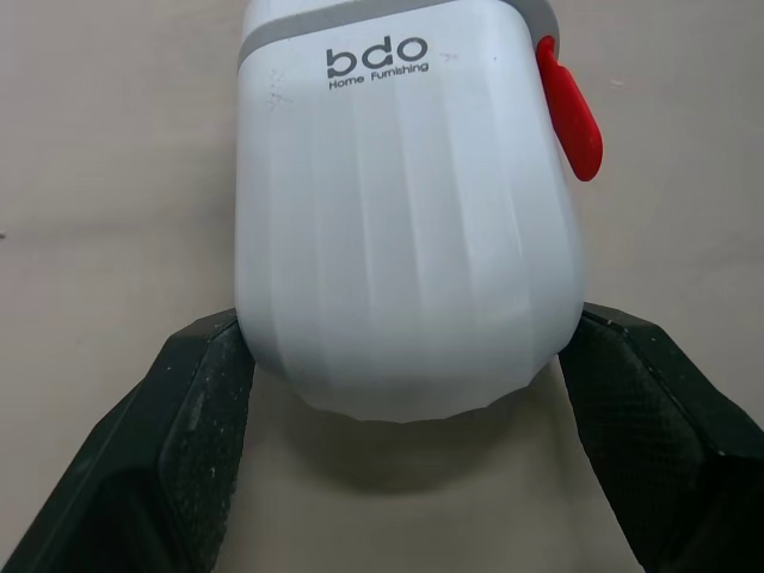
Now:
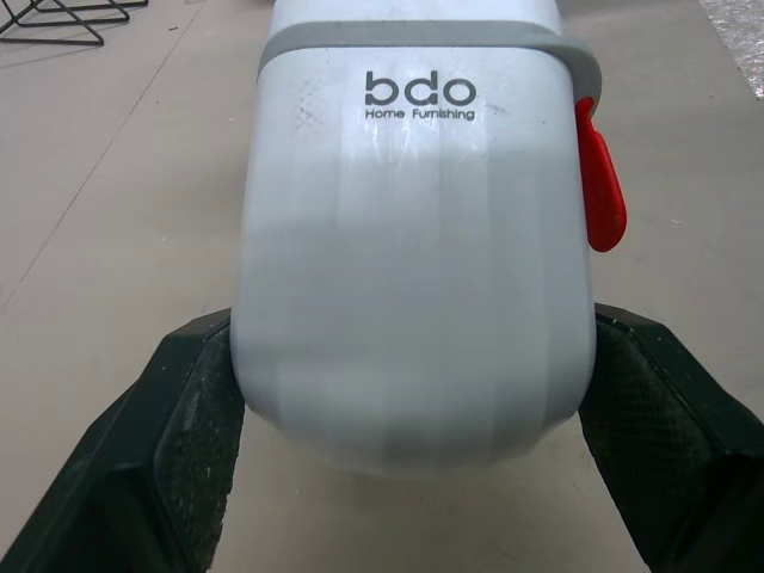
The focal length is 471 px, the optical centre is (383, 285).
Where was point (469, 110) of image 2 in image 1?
moved
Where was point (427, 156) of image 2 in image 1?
moved
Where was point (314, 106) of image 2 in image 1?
moved
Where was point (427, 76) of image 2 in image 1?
moved
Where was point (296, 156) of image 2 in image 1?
moved
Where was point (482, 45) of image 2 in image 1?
moved
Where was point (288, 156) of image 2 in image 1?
moved
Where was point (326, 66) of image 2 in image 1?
moved
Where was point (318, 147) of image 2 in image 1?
moved
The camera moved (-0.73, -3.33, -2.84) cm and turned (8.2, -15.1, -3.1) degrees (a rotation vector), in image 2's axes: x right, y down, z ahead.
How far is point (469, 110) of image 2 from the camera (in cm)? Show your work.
Same point in image 1: it moved, so can't triangulate
Estimated depth ≈ 7.8 cm
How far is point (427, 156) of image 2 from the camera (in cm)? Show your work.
Same point in image 1: it moved, so can't triangulate
Estimated depth ≈ 7.5 cm
